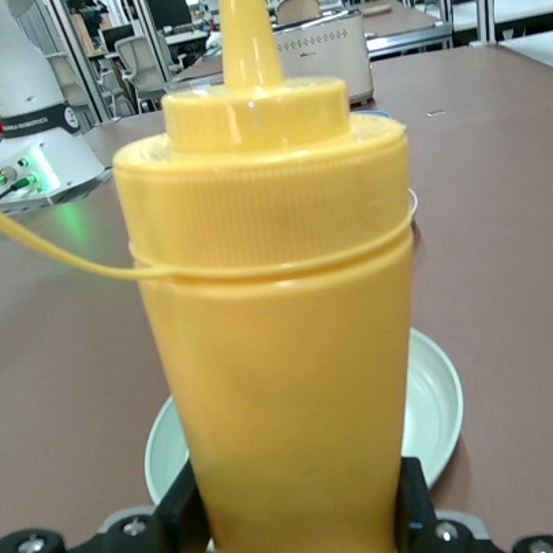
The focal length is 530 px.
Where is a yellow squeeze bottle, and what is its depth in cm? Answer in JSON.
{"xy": [268, 193], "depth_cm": 6.9}
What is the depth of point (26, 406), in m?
0.431
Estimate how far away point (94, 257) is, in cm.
68.1
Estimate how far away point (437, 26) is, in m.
2.127
